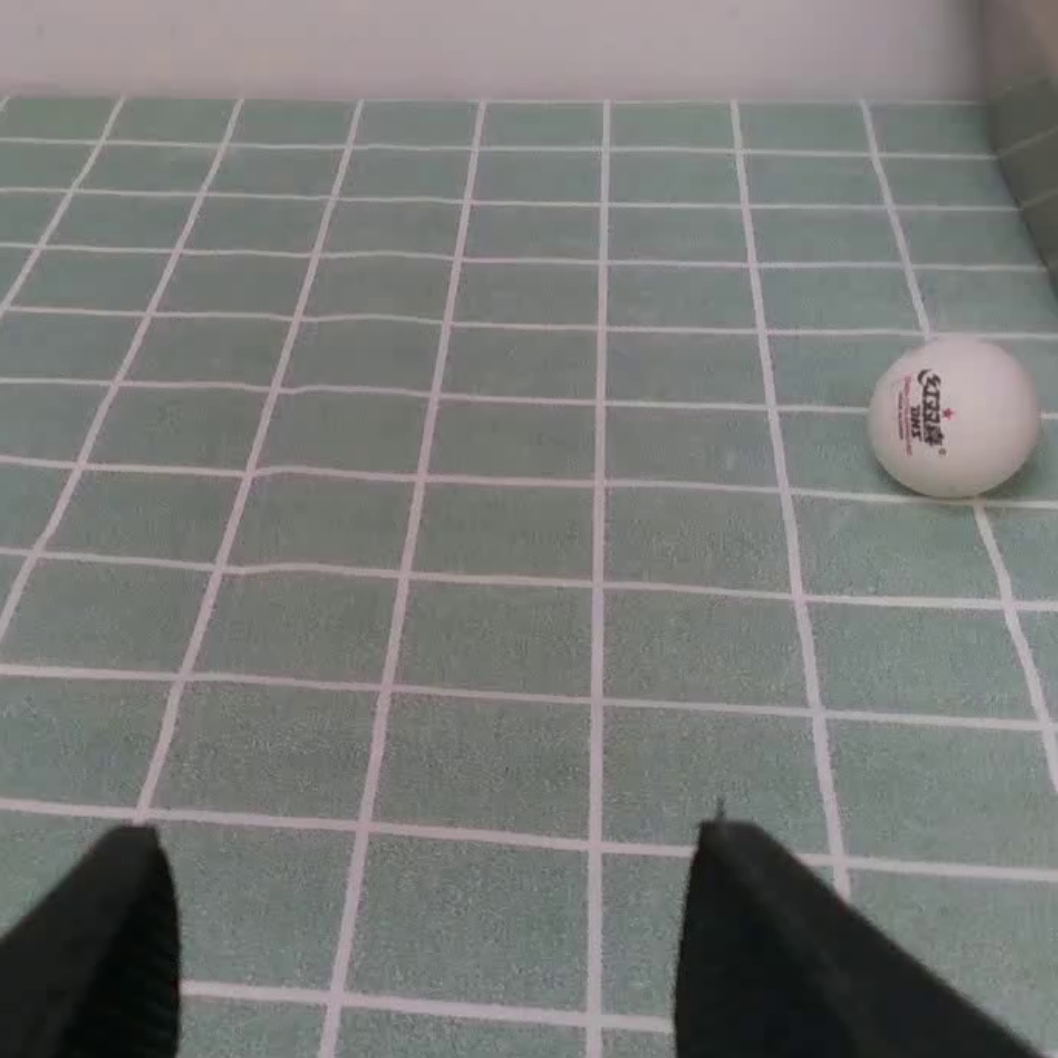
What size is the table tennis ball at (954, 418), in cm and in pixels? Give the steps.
Actual size ≈ 3.9 cm
Opposite edges: (954, 337), (954, 497)
Size in the image = 497 - 337 = 160 px
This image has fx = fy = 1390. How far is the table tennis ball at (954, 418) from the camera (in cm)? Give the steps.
Distance = focal length · actual size / size in the image = 1390 · 3.9 / 160 = 33.9 cm
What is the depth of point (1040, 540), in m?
0.35
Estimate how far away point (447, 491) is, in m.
0.37
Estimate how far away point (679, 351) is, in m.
0.42
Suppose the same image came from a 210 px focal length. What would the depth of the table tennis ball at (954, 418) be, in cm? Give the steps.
Distance = focal length · actual size / size in the image = 210 · 3.9 / 160 = 5.1 cm
